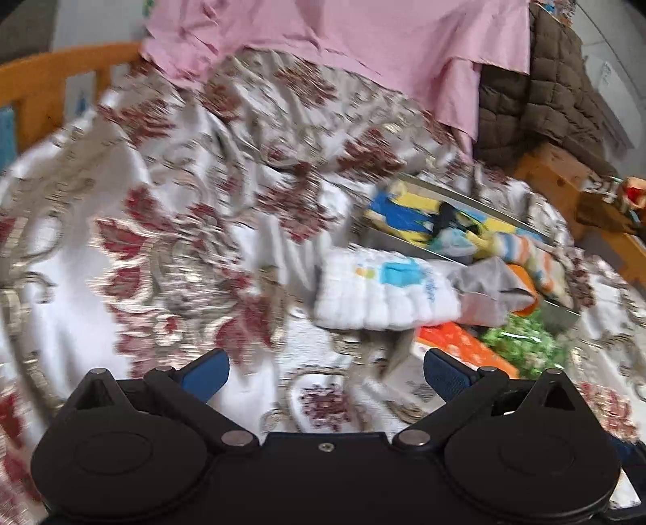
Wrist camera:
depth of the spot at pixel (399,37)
roughly 79.9 centimeters

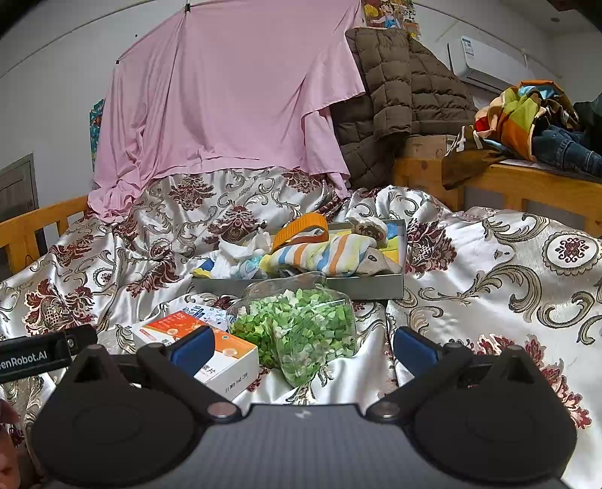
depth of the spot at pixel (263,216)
roughly 74.2 centimeters

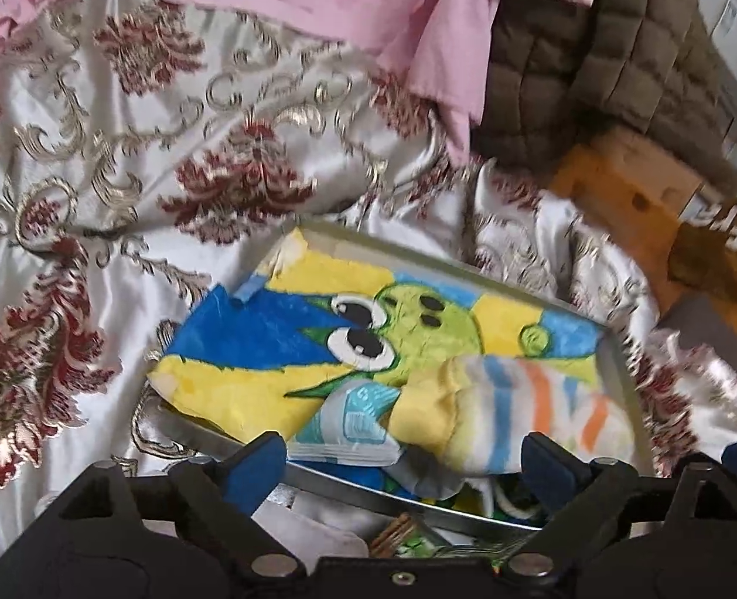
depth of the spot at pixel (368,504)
roughly 22.7 centimeters

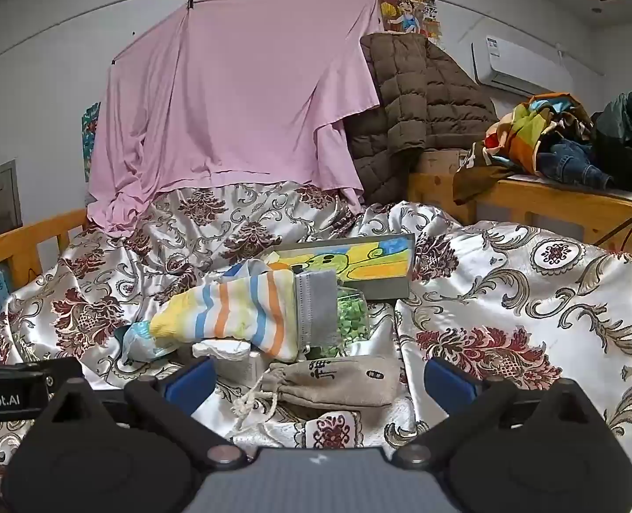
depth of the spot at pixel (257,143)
roughly 128.2 centimeters

